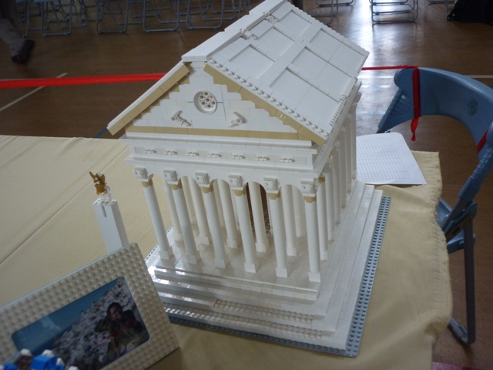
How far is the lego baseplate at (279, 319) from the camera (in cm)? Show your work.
Endpoints: (146, 265), (377, 265)
Physical span ≈ 39.1 cm
Span in pixels = 377 − 146 = 231 px
Focal length ≈ 470 px
Depth = focal length × physical span / span in pixels = 470 × 39.1 / 231 = 79.6 cm
